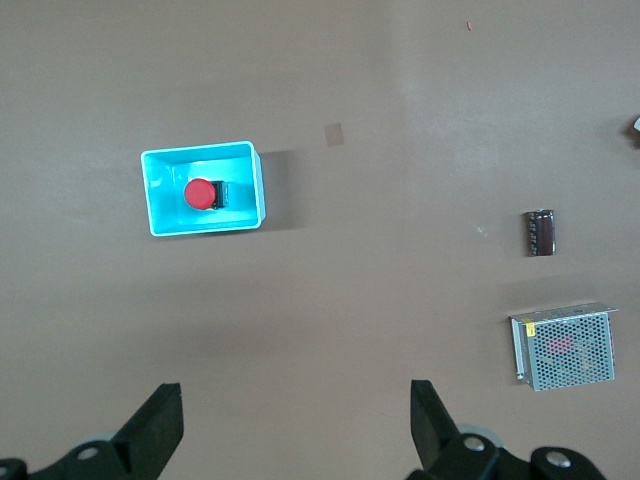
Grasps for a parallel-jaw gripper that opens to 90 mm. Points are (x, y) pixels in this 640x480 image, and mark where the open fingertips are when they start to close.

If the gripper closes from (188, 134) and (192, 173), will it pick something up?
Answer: Yes

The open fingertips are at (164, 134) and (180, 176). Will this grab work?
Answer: Yes

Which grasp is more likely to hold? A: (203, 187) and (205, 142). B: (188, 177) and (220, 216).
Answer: B

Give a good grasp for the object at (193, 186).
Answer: [[206, 216], [207, 171]]

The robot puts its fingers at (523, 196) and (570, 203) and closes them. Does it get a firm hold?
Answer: No

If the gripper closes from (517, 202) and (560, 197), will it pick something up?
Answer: No

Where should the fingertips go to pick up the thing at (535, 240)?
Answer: [[521, 234], [556, 230]]

